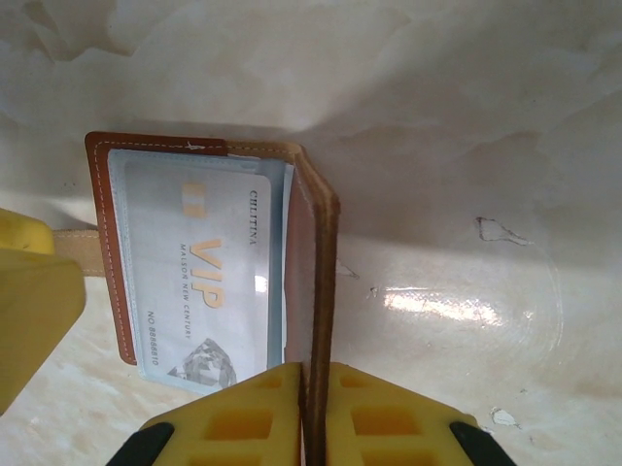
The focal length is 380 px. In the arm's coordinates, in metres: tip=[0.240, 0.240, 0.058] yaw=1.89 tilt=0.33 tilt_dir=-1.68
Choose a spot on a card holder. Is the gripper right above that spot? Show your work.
Card holder: at (320, 252)
Where the gripper would land: (353, 292)
Error right in the picture ≈ 0.007 m, after correcting for the viewing angle (in raw pixels, the point is left of the landing spot)
Error up in the picture ≈ 0.042 m
Picture right, in the arm's axes = (cos(yaw), sin(yaw)) = (cos(1.89), sin(1.89)) = (-0.314, 0.949)
Picture up, in the arm's axes = (-sin(yaw), cos(yaw)) = (-0.949, -0.314)
Move = error right × picture right + error up × picture up = 0.007 × (-0.314, 0.949) + 0.042 × (-0.949, -0.314) = (-0.042, -0.007) m
Goal = tip + move = (0.240, 0.240) + (-0.042, -0.007) = (0.198, 0.233) m
Length of the move = √((-0.042)² + (-0.007)²) = 0.043 m
Lined up (within 0.02 m)? 0.043 ≥ 0.02, so no
